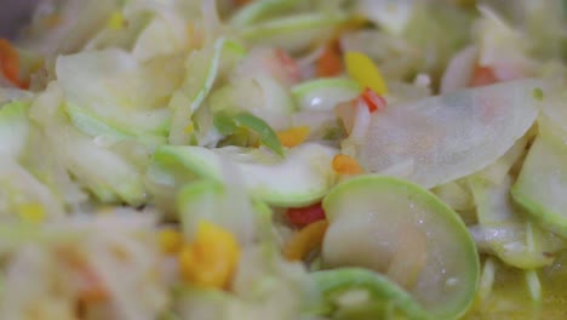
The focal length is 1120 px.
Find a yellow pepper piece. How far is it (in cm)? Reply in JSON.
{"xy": [210, 257], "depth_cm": 23.7}
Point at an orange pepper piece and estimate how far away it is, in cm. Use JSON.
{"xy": [305, 240], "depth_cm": 26.2}
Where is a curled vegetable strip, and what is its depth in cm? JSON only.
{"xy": [192, 93], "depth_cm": 28.4}
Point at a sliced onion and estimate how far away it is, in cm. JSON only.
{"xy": [451, 132], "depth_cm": 28.1}
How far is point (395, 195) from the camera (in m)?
0.262
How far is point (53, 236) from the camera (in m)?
0.230
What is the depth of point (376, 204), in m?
0.262
